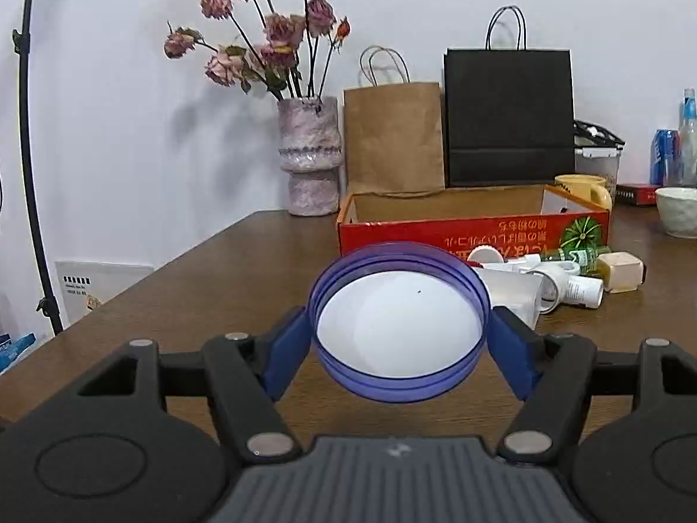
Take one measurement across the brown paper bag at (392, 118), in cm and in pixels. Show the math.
Real span ≈ 20.7 cm
Opposite edges: (344, 121), (441, 116)
Span in the image = √((441 - 344)² + (121 - 116)²) = 97 px
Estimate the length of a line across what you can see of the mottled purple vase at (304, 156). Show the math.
Real span ≈ 12.8 cm
Opposite edges: (279, 158), (342, 155)
Span in the image = √((342 - 279)² + (158 - 155)²) = 63 px
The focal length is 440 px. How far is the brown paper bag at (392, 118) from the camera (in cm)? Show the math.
Distance = focal length × real span / span in the image = 440 × 20.7 / 97 = 93.9 cm
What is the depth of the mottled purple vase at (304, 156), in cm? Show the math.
Distance = focal length × real span / span in the image = 440 × 12.8 / 63 = 89.4 cm
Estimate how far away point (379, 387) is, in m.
0.138
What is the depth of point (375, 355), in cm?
14.9
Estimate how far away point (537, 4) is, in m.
0.890
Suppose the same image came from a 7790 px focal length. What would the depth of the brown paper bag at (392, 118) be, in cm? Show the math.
Distance = focal length × real span / span in the image = 7790 × 20.7 / 97 = 1662.4 cm
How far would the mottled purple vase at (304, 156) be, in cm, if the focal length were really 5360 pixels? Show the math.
Distance = focal length × real span / span in the image = 5360 × 12.8 / 63 = 1089.0 cm
